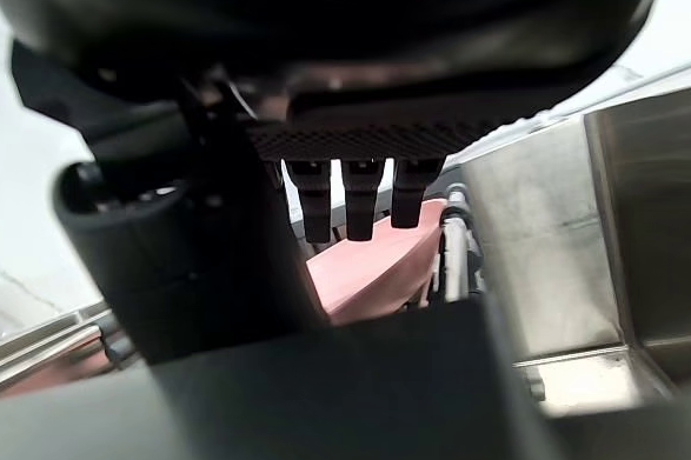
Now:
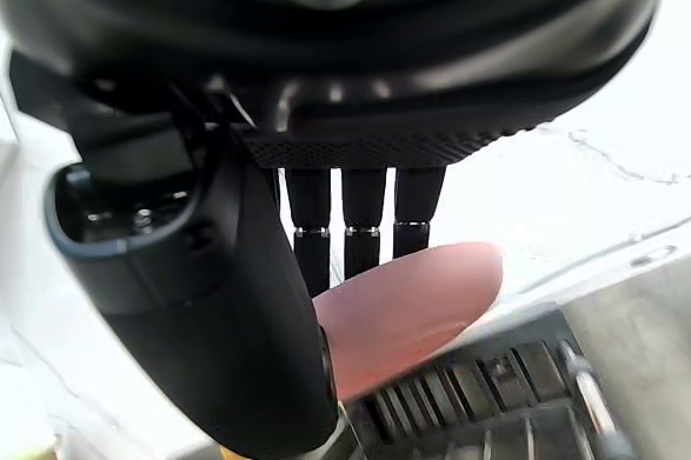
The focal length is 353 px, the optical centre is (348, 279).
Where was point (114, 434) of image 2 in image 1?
[19, 295]
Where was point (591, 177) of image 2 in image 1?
hidden
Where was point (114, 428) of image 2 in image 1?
[18, 289]
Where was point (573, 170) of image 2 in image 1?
hidden
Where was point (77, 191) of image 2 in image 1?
on the gripper
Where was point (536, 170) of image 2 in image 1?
hidden
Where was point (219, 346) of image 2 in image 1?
on the gripper
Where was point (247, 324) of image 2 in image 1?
on the gripper
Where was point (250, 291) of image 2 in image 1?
on the gripper
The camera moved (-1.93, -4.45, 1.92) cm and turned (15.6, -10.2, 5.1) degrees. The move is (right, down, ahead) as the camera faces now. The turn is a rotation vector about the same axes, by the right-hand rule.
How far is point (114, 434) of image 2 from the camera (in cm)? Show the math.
Same point in image 1: (19, 295)
Lens distortion: small
Without the rotation = (19, 295) rotated by (-15.6, 10.2, -5.1) degrees = (113, 411)
Disparity in y = 411 - 434 = -23 px
Pixels from centre = 411 - 279 = 132 px
Depth = (focal length * move down - pixels from centre * move ahead) / disparity = (353 * (-4.45) - 132 * 1.92) / (-23) = (-1570.85 - 253.44) / (-23) = -1824.29 / (-23) = 79.3 cm
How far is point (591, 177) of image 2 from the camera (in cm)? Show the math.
Same point in image 1: hidden, so can't triangulate
Depth by eye ~ 36.8 cm
